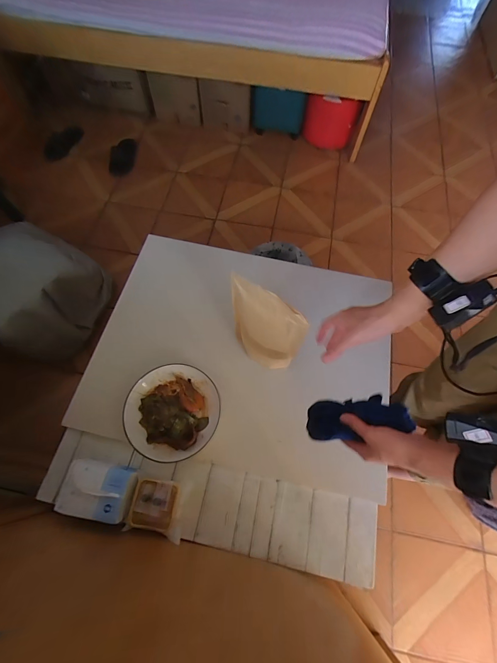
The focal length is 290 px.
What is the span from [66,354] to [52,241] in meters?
0.421

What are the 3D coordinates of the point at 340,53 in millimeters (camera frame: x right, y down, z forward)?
(398, -1199, 1247)

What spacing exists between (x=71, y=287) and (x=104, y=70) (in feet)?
3.720

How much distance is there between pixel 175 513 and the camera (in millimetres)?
571

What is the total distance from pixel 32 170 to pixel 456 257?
171.0 cm

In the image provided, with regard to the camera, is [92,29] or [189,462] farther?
[92,29]

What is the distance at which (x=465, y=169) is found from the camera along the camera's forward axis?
5.311 feet

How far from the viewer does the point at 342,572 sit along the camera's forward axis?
0.555m

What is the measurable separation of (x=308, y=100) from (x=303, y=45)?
0.670 feet

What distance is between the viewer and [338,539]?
0.584 metres

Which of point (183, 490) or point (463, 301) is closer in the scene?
point (463, 301)

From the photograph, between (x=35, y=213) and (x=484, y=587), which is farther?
(x=35, y=213)

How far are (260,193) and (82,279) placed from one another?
3.196 feet

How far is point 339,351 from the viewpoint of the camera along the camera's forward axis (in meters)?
0.447

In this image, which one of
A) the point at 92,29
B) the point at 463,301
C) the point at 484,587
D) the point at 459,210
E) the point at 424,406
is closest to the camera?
the point at 463,301

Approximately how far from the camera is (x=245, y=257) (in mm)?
816

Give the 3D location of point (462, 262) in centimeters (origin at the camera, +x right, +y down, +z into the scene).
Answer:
(26.7, -8.6, 36.1)

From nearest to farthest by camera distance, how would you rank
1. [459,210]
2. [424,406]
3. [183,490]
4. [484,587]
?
[183,490]
[424,406]
[484,587]
[459,210]

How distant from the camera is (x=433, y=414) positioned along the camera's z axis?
2.184 ft

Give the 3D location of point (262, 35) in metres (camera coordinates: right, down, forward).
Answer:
(0.059, -1.215, 1.188)

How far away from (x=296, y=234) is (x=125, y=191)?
0.873 m

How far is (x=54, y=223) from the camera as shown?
1412mm

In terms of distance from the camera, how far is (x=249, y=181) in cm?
152.3
